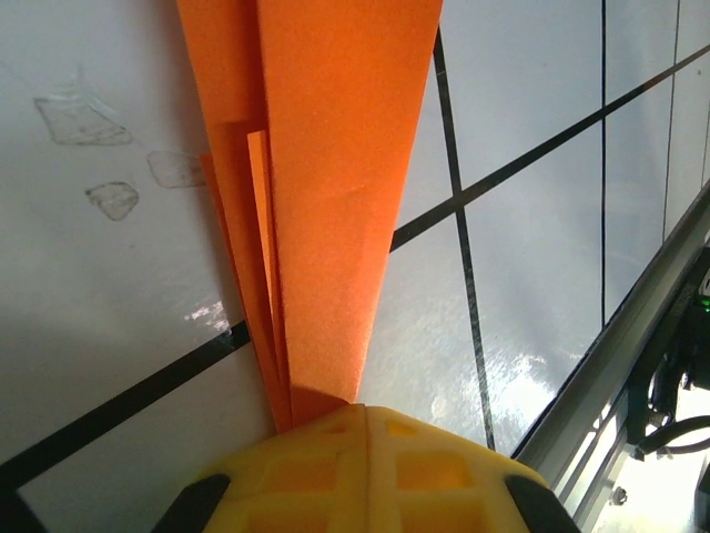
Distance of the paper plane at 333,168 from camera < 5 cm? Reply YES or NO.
NO.

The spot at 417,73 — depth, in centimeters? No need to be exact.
Approx. 7 cm.

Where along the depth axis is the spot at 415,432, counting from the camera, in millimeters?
Approx. 78 mm.

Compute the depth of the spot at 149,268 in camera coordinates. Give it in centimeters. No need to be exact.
Approx. 6 cm.

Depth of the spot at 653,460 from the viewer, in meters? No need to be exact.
Approx. 0.34 m.

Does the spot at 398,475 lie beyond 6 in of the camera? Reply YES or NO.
NO.

